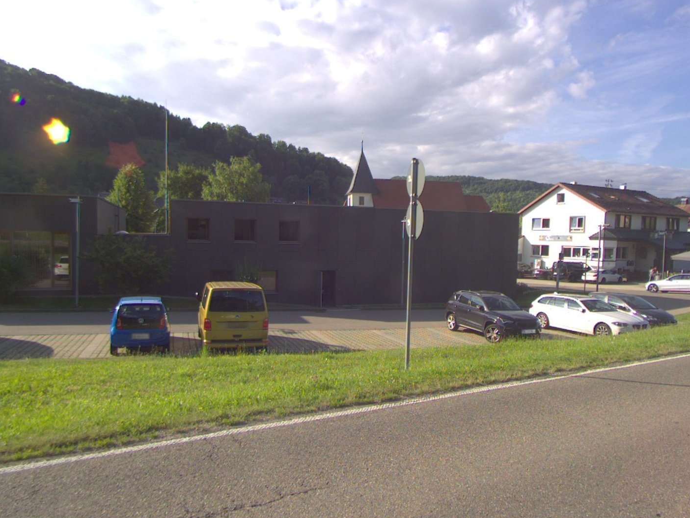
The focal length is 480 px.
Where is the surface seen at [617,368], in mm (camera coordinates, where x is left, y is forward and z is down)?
(-3903, 7110, 1512)

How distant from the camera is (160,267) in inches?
907

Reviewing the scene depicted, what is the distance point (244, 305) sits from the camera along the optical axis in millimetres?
13317

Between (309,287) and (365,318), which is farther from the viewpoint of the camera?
(309,287)

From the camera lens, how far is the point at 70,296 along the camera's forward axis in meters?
22.7

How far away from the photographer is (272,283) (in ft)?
90.5

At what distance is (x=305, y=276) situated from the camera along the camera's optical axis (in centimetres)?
2804

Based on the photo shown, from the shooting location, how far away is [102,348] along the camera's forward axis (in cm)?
1344

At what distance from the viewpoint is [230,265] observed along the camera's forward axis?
26.5 meters

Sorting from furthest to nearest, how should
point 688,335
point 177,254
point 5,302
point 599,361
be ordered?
point 177,254 → point 5,302 → point 688,335 → point 599,361

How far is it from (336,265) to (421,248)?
575cm

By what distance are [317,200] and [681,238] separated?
157ft

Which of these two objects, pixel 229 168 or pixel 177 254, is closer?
pixel 177 254

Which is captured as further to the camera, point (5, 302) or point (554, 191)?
point (554, 191)

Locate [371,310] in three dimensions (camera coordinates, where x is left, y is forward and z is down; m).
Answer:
(-1.28, 23.92, 2.47)

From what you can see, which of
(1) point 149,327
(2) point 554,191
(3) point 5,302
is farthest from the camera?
(2) point 554,191

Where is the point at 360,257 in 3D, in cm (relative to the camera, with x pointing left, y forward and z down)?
(-92, 2919, -9)

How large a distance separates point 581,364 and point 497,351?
1800 millimetres

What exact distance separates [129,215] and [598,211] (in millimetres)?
48923

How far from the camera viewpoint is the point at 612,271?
48.4m

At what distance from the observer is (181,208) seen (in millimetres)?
25494

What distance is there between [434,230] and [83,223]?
20.1 m

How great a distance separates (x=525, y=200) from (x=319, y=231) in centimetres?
3848
